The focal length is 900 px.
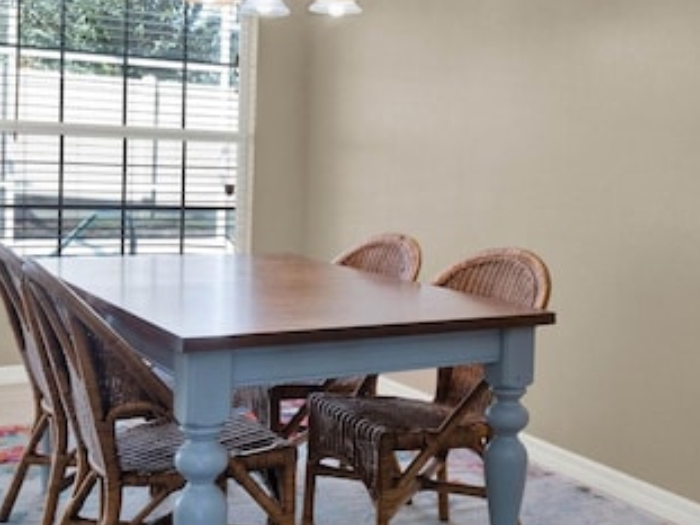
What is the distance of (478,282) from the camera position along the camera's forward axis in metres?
2.75

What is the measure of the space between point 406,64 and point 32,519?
2488 millimetres

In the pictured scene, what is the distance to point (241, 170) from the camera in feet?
16.5

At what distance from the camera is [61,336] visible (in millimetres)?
2014

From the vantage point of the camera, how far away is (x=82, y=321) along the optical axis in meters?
1.94

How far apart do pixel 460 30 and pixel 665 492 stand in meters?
2.01

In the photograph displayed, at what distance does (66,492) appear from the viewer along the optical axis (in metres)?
3.07

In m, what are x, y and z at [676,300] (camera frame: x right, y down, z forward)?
(1.06, 0.12, 2.90)

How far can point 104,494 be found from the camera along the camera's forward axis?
207 cm

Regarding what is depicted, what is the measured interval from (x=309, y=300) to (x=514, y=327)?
0.53m

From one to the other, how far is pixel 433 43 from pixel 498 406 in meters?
2.22

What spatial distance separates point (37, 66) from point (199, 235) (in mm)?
1221

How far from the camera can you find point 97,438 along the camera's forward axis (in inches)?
79.0

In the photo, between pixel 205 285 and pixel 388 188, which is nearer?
pixel 205 285

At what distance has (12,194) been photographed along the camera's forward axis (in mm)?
4485

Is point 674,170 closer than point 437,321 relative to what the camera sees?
No

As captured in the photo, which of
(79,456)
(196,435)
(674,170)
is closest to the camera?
(196,435)

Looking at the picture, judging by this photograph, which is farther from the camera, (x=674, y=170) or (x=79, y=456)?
(x=674, y=170)

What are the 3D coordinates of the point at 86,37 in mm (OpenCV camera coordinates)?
(-1346, -1155, 4540)

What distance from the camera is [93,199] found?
15.3 feet

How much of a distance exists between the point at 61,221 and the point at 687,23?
3.18 meters

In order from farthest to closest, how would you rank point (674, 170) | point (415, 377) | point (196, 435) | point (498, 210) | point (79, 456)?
point (415, 377) > point (498, 210) > point (674, 170) > point (79, 456) > point (196, 435)

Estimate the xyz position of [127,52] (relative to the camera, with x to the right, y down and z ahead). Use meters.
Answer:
(-1.17, -1.10, 4.66)
